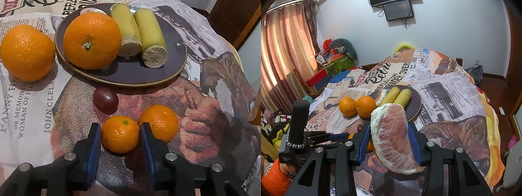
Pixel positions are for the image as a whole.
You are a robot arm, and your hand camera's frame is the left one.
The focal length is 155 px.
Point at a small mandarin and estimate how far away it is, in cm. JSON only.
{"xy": [119, 136], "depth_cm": 11.3}
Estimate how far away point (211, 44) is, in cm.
31.8
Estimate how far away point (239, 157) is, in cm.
13.8
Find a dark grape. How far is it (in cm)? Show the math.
Pixel: (105, 98)
Opposite edges: (92, 98), (118, 104)
Apparent size = sqrt((118 - 92)**2 + (104 - 98)**2) = 27 px
Actual size ~ 2.6 cm
Depth = focal length * actual size / apparent size = 155 * 2.6 / 27 = 14.9 cm
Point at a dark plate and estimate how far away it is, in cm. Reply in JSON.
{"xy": [161, 77], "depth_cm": 18.1}
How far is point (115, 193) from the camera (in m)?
0.102
